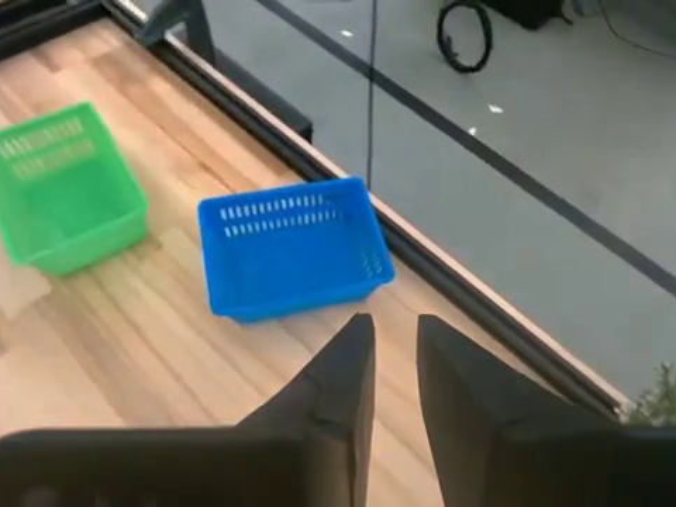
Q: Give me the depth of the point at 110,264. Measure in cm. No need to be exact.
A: 44
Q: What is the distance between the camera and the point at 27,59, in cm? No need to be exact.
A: 56
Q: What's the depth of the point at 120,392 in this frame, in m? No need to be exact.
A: 0.38
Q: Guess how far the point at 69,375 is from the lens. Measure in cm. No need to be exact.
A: 38
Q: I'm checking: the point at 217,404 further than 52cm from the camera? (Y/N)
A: N
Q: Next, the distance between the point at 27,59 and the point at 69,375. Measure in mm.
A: 412
